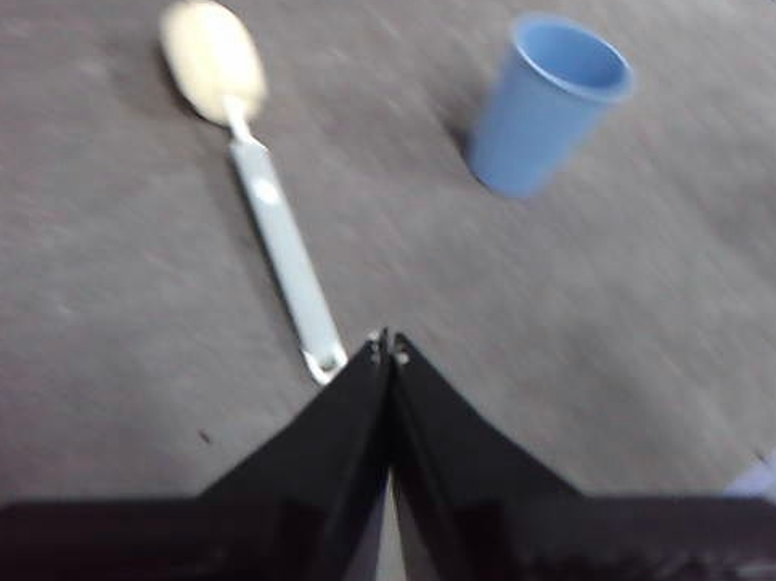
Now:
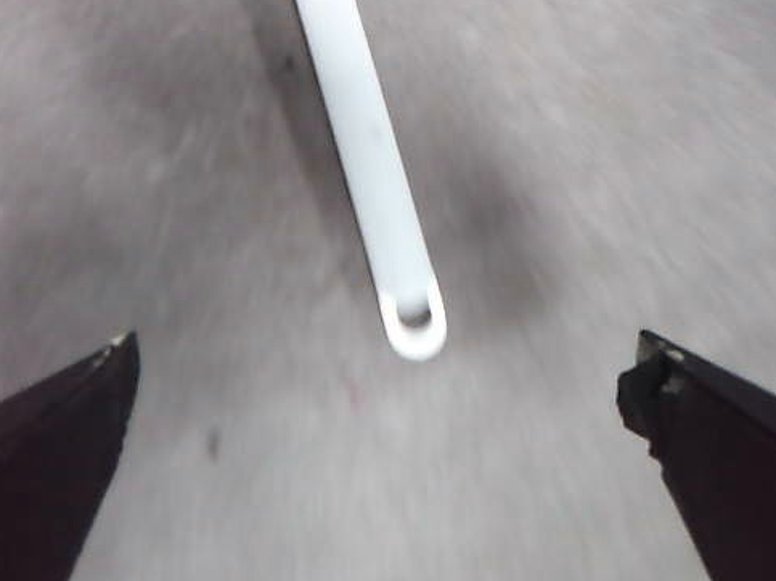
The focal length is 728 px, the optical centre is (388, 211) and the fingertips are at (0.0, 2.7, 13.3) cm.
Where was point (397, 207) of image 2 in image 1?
[316, 307]
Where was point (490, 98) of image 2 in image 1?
[363, 264]
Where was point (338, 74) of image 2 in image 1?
[279, 241]
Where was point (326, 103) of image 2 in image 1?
[271, 257]
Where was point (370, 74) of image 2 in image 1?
[299, 241]
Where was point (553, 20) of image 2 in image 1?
[395, 229]
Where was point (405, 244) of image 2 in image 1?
[321, 326]
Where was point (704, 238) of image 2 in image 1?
[490, 332]
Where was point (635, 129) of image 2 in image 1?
[445, 279]
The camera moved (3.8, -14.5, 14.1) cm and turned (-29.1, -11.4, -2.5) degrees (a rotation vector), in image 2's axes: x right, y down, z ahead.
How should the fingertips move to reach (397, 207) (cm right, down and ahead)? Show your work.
In image 1: (316, 307)
Lens distortion: small
Without the rotation = (316, 307) rotated by (29.1, 11.4, 2.5) degrees = (469, -78)
Parallax in y = -78 - 207 = -285 px
Pixels from centre = -78 - 211 = -289 px
Depth = (focal length × move down - pixels from centre × move ahead) / parallax = (728 × (-14.5) - (-289) × 14.1) / (-285) = (-10556 - (-4074.9)) / (-285) = -6481.1 / (-285) = 22.7 cm
Right of the camera = (x - centre x) × depth / focal length = (397 - 388) × 22.7 / 728 = 0.3 cm
Down from the camera = (y - centre y) × depth / focal length = (207 - 211) × 22.7 / 728 = -0.1 cm
Offset = (right, down, depth) - fingertips = (0.3, -0.1, 22.7) - (0.0, 2.7, 13.3) = (0.3, -2.8, 9.4) cm
Would closing now pinch that exact spot? no
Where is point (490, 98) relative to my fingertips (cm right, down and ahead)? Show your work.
In image 1: (363, 264)
Lens distortion: small
Without the rotation = (363, 264) rotated by (29.1, 11.4, 2.5) degrees = (524, -129)
Parallax in y = -129 - 98 = -227 px
Pixels from centre = -129 - 211 = -340 px
Depth = (focal length × move down - pixels from centre × move ahead) / parallax = (728 × (-14.5) - (-340) × 14.1) / (-227) = (-10556 - (-4794)) / (-227) = -5762 / (-227) = 25.4 cm
Right of the camera = (x - centre x) × depth / focal length = (490 - 388) × 25.4 / 728 = 3.6 cm
Down from the camera = (y - centre y) × depth / focal length = (98 - 211) × 25.4 / 728 = -3.9 cm
Offset = (right, down, depth) - fingertips = (3.6, -3.9, 25.4) - (0.0, 2.7, 13.3) = (3.6, -6.6, 12.1) cm
Would closing now pinch that exact spot? no
